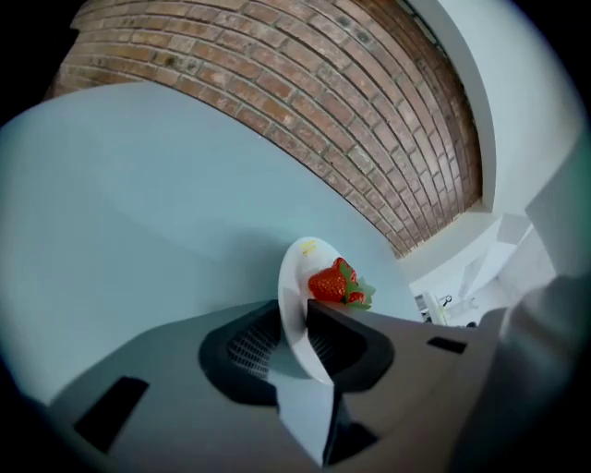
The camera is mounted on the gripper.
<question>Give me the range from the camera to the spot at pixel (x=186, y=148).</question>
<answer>146 mm</answer>
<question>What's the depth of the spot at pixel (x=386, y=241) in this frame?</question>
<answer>607 mm</answer>
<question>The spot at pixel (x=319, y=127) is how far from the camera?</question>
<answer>352 mm</answer>
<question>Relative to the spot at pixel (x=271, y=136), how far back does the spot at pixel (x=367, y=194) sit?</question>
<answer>145 mm</answer>
